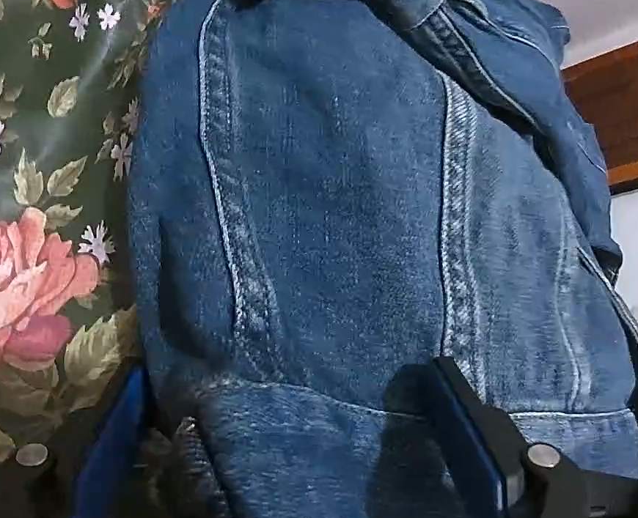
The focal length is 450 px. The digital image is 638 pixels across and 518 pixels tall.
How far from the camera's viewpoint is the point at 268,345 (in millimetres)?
104

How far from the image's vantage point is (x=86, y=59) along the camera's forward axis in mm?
143

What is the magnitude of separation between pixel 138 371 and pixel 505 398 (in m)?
0.100

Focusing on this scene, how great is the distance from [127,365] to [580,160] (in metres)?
0.322

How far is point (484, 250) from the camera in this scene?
0.137 metres

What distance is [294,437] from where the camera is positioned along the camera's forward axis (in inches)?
3.59

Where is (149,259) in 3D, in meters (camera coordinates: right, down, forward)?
(-0.044, 0.000, 0.112)

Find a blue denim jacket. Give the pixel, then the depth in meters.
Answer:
(362, 216), 0.124 meters

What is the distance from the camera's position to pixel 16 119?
12.3 centimetres

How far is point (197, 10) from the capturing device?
0.138m

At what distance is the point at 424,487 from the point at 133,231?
100 millimetres

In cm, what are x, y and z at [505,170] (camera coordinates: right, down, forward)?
(6.8, -3.2, 15.1)

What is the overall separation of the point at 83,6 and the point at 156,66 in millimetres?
53

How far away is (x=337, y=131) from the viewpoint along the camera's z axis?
0.130 m

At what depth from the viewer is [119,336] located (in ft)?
0.422

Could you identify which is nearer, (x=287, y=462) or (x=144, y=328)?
(x=287, y=462)

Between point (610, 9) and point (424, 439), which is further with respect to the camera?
point (610, 9)

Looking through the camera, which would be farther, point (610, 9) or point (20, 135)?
point (610, 9)
